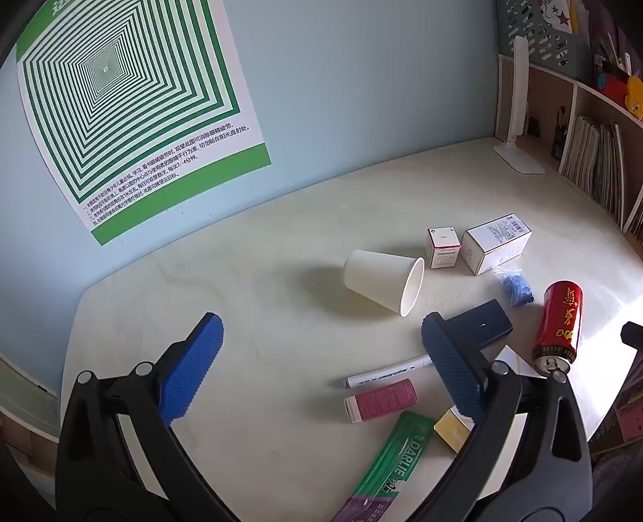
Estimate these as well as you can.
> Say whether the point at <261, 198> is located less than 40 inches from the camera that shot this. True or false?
true
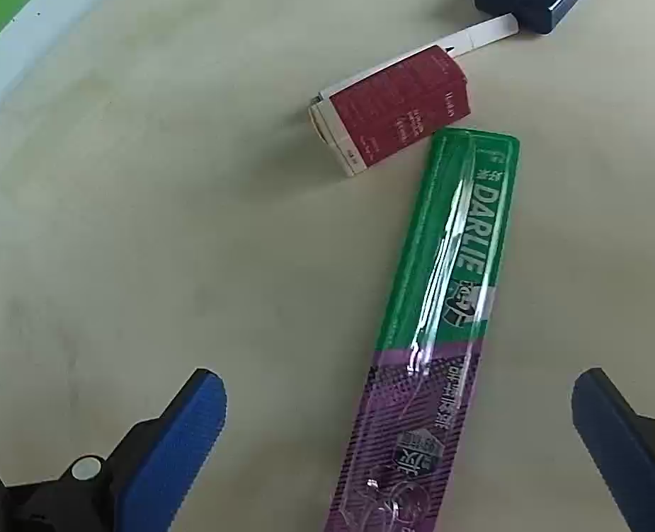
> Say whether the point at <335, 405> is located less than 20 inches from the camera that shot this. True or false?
true
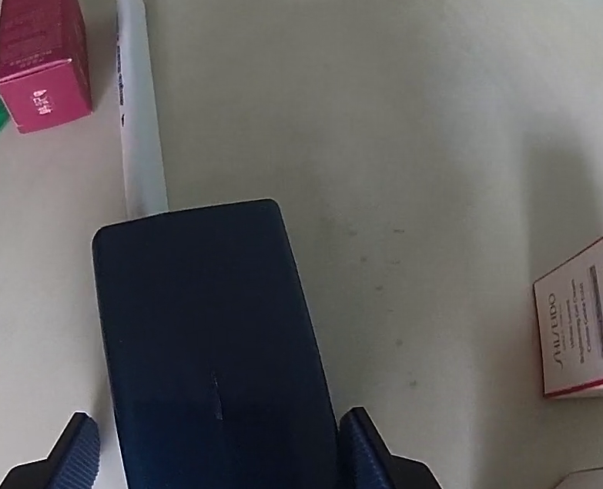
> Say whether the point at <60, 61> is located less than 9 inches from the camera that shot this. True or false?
true
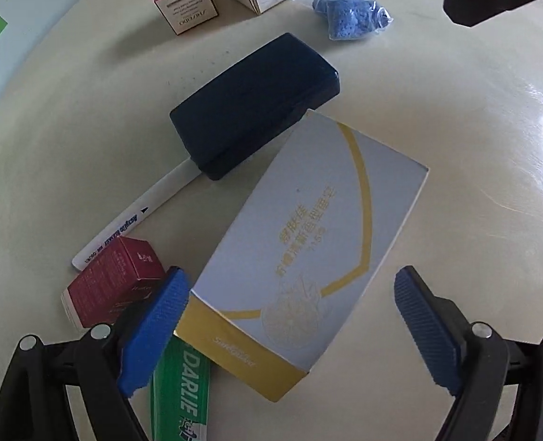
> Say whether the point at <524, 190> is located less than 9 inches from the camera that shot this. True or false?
true
